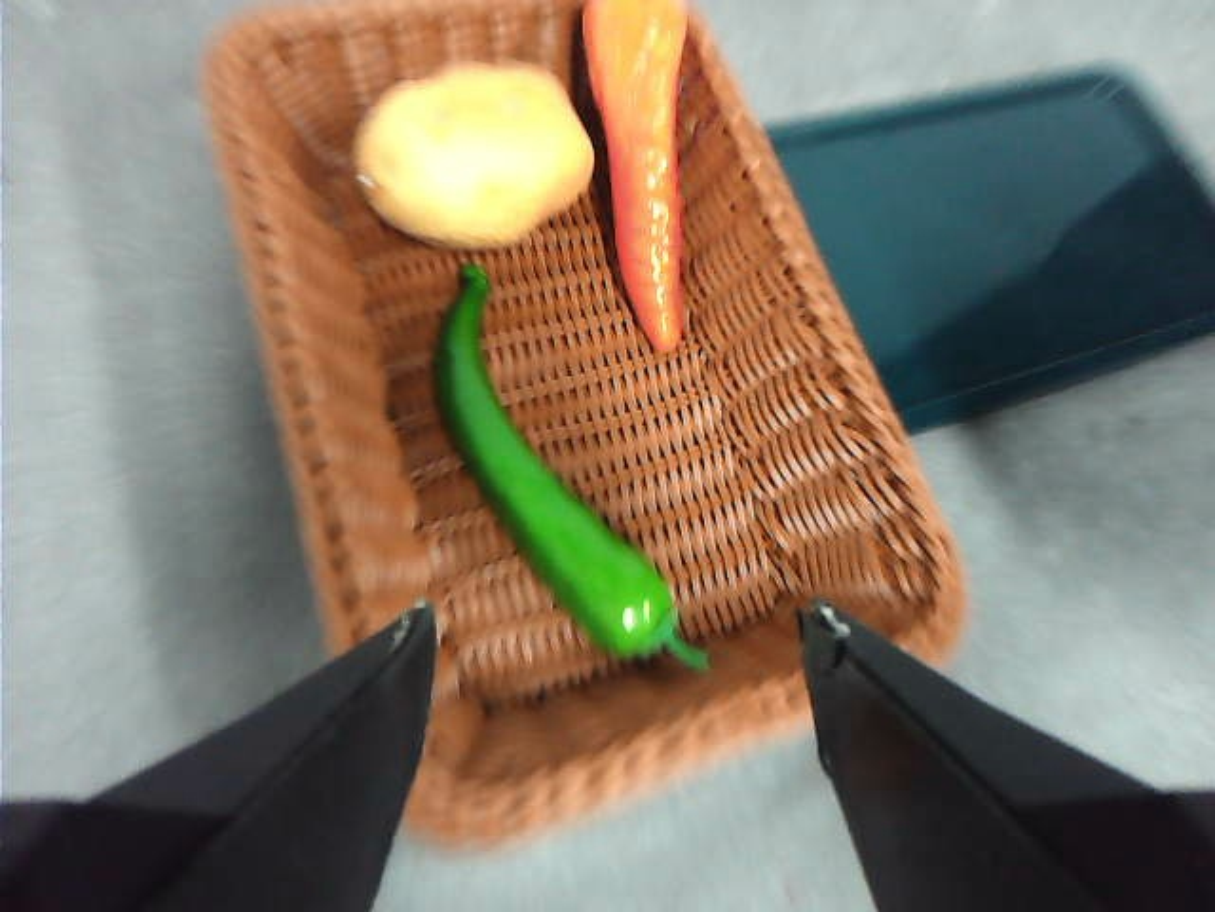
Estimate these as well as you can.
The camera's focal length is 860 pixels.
Could you tell me the width of the rounded tan potato (m)? Tell me briefly.
=> Around 0.083m across.
The reddish-orange carrot is how far from the camera (m)? Tell me briefly.
=> Roughly 0.331m.
